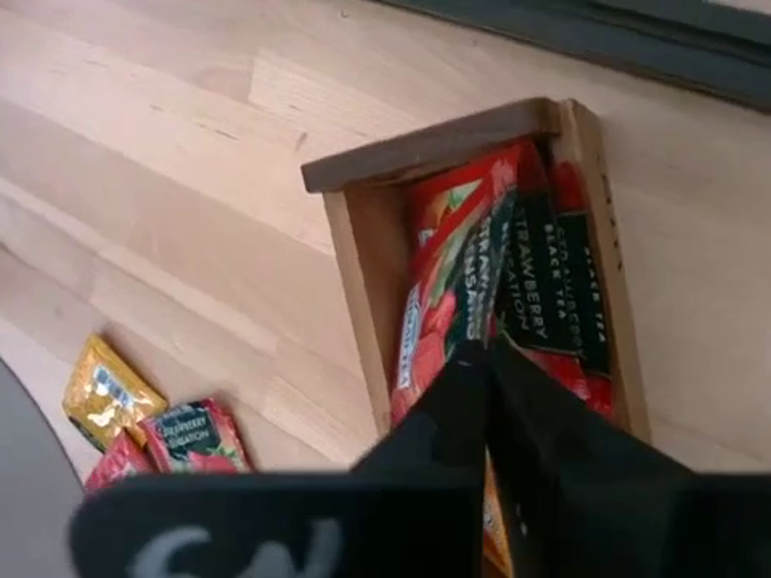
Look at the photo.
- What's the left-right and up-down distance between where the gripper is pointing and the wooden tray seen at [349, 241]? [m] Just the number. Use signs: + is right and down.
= [-0.035, -0.013]
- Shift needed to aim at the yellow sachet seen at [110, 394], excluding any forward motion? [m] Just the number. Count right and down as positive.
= [-0.196, +0.108]
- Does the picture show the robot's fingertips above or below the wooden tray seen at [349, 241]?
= below
